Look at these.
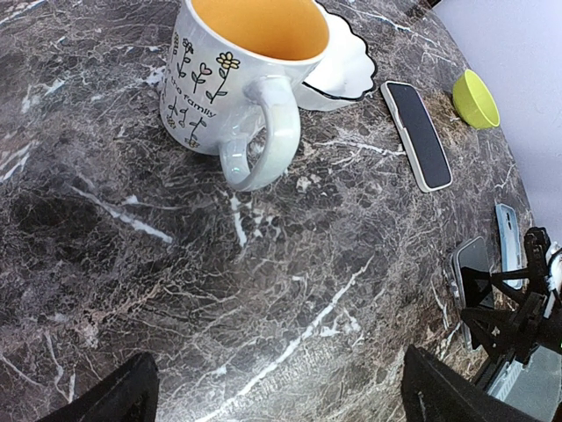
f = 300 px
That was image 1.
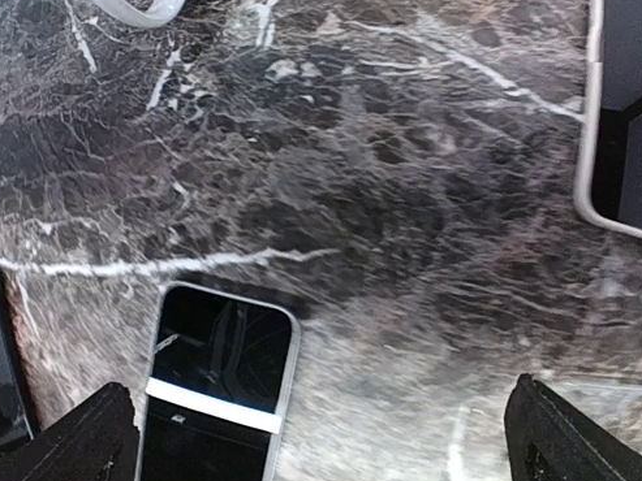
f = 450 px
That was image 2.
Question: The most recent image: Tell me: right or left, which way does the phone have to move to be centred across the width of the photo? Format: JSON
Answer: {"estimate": "left"}

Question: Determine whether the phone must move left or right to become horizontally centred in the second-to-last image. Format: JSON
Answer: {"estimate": "left"}

